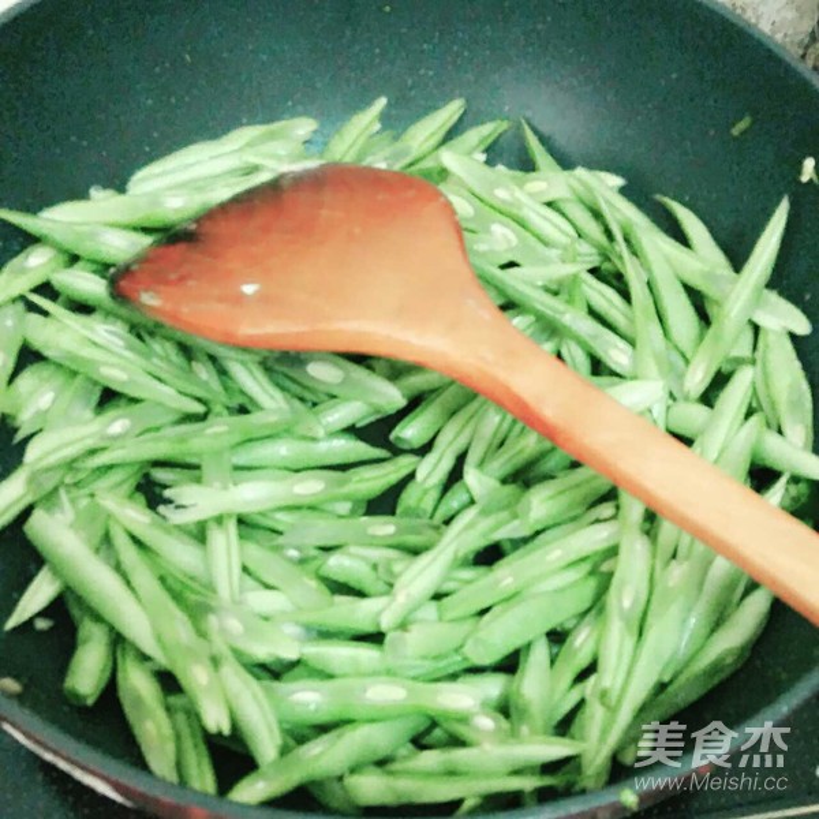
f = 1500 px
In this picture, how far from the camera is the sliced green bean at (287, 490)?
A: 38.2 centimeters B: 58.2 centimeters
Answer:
A
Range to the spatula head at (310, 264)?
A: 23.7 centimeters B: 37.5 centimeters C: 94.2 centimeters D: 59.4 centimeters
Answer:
B
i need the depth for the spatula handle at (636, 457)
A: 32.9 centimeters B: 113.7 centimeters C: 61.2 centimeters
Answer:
A
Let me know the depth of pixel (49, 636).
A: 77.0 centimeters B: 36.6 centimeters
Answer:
B
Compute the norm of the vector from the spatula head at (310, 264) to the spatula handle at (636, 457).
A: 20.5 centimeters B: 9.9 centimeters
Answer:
B
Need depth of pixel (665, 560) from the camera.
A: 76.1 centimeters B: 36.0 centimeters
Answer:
B
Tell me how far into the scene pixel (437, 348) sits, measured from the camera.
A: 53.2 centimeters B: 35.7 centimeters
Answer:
B
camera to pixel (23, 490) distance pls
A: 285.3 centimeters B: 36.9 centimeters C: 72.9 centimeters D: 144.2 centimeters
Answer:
B
